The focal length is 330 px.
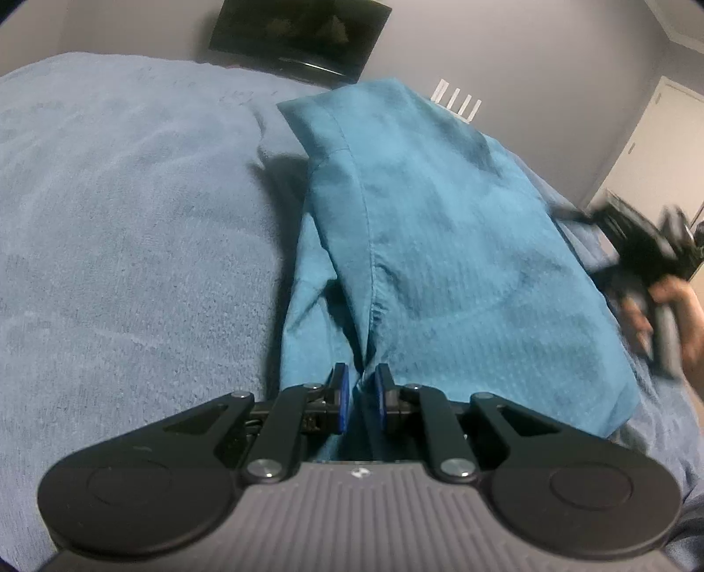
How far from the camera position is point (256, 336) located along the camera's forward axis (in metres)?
0.18

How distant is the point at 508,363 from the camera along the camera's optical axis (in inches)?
6.57

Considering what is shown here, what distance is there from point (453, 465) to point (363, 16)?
1691 millimetres

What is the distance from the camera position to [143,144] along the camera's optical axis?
247 millimetres

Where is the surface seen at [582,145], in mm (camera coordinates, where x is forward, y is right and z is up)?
(1782, 1666, 1085)

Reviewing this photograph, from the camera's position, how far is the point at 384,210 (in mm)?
212

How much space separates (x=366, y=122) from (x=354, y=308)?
0.570ft

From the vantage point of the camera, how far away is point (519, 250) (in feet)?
0.75

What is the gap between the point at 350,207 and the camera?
210 mm

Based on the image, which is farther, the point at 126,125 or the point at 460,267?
the point at 126,125

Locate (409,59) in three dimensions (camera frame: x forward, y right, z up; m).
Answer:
(1.373, 0.284, 1.227)

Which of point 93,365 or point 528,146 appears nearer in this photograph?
point 93,365

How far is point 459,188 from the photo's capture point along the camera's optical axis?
0.26m

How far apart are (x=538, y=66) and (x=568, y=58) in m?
0.28

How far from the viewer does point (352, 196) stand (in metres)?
0.21

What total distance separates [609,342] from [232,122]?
45.6 cm

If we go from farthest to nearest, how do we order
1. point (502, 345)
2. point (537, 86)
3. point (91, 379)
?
point (537, 86)
point (502, 345)
point (91, 379)

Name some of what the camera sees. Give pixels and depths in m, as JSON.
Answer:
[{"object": "teal shirt", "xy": [431, 228], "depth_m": 0.214}, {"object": "pale blue blanket", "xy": [132, 219], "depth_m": 0.194}]
